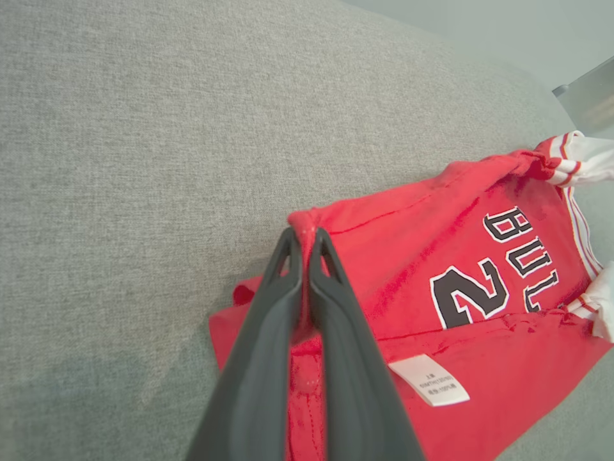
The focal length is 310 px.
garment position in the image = (458, 282)
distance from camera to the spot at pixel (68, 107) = 0.147 m
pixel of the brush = not in view
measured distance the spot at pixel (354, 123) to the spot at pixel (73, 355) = 0.220 m
